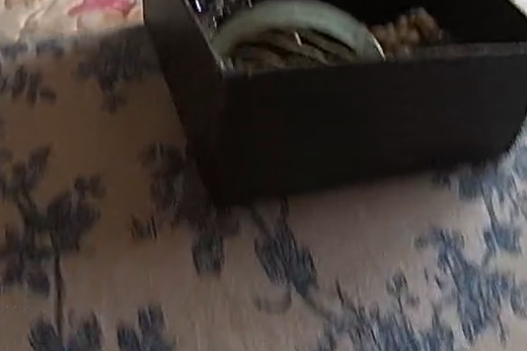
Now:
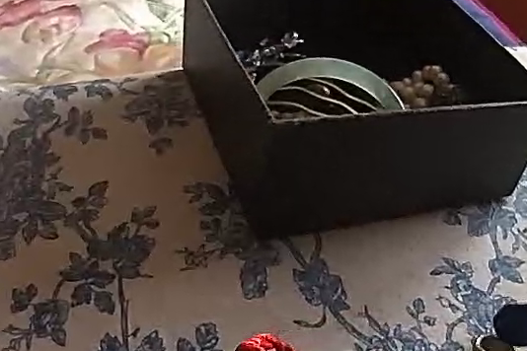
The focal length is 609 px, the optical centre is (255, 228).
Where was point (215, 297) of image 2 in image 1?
[164, 275]
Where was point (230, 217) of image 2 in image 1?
[185, 183]
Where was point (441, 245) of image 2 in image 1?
[428, 210]
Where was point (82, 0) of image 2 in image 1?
out of view
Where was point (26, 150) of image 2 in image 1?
out of view
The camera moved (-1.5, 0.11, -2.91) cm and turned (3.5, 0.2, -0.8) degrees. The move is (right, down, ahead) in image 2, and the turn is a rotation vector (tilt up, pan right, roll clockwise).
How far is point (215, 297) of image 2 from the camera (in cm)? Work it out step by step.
Same point in image 1: (164, 275)
Lens distortion: small
With the camera's turn undone = (164, 275) rotated by (-3.5, -0.2, 0.8) degrees = (160, 311)
Disparity in x = 160 - 215 = -55 px
Pixels from centre = 160 - 255 = -95 px
Depth = (focal length * move right - pixels from centre * move ahead) / disparity = (609 * (-1.5) - (-95) * (-2.91)) / (-55) = (-913.5 - 276.45) / (-55) = -1189.95 / (-55) = 21.6 cm
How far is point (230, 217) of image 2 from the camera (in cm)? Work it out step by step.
Same point in image 1: (185, 183)
Lens distortion: small
With the camera's turn undone = (185, 183) rotated by (-3.5, -0.2, 0.8) degrees = (183, 219)
Disparity in x = 183 - 230 = -47 px
Pixels from centre = 183 - 255 = -72 px
Depth = (focal length * move right - pixels from centre * move ahead) / disparity = (609 * (-1.5) - (-72) * (-2.91)) / (-47) = (-913.5 - 209.52) / (-47) = -1123.02 / (-47) = 23.9 cm
